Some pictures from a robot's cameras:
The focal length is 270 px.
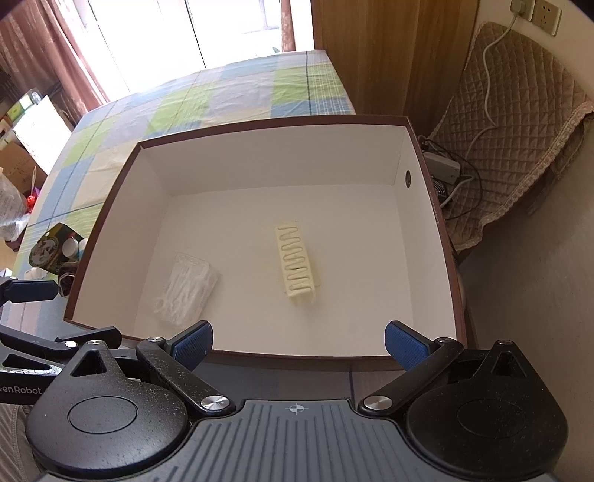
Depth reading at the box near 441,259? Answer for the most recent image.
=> 196 millimetres
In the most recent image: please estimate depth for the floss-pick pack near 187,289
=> 294 millimetres
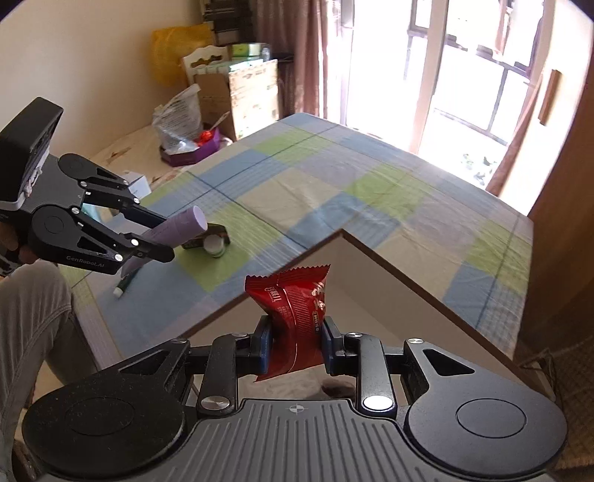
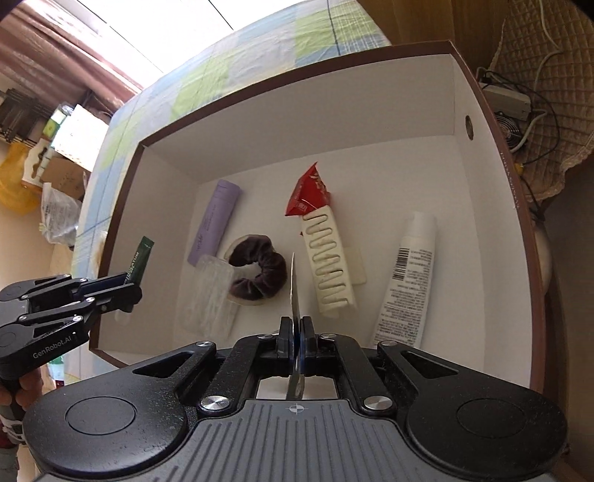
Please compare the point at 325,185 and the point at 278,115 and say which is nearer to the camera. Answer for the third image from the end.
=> The point at 325,185
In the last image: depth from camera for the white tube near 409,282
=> 196 millimetres
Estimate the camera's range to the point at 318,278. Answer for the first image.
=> 309 millimetres
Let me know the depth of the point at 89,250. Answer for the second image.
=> 172 millimetres
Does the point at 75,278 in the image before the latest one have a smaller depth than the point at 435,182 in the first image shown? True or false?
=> True
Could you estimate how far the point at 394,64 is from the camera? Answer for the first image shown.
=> 641 millimetres
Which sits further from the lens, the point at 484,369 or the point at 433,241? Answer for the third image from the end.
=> The point at 433,241
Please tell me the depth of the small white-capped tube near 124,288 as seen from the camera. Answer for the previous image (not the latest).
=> 405 millimetres
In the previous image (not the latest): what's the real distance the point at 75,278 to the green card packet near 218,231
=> 322 millimetres
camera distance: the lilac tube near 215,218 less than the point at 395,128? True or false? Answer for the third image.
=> False
